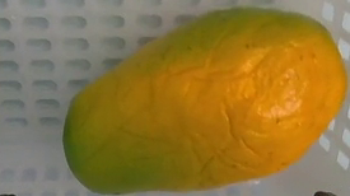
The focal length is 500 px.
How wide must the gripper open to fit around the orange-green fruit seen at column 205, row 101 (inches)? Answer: 2.3 in
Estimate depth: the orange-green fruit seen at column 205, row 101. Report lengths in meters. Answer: 0.161 m
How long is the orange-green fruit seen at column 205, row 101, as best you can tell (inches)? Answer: 4.3 in
